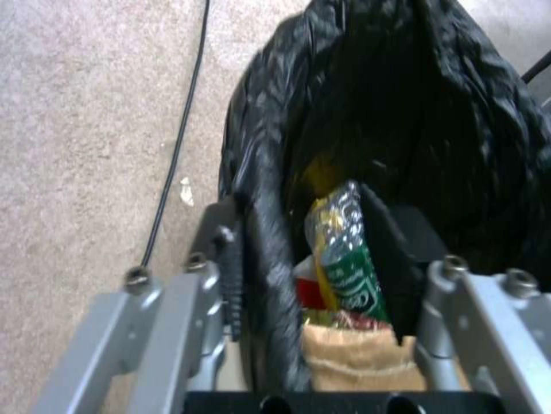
- real distance the tiny pale scrap at 186,191 to the spot at 161,207: 36 mm
- farther target (the spot at 72,195, the spot at 472,71): The spot at 72,195
- the spot at 47,334 depth value: 294 mm
